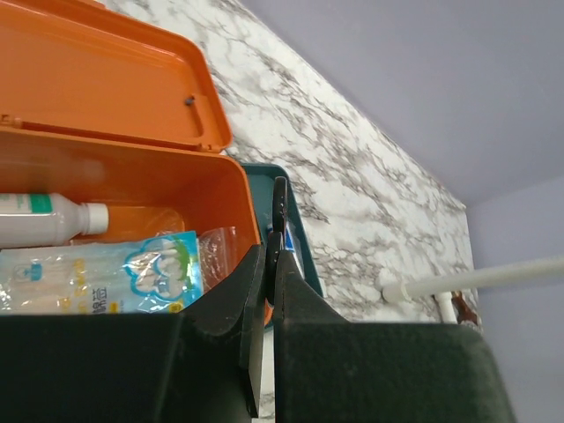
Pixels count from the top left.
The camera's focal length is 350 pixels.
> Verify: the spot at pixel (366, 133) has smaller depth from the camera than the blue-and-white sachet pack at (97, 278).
No
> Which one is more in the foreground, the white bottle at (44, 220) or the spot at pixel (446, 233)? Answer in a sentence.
The nearer to the camera, of the white bottle at (44, 220) and the spot at pixel (446, 233), is the white bottle at (44, 220).
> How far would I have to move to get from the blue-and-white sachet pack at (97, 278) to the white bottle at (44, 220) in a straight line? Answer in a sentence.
The segment joining the blue-and-white sachet pack at (97, 278) and the white bottle at (44, 220) has a length of 6.3 cm.
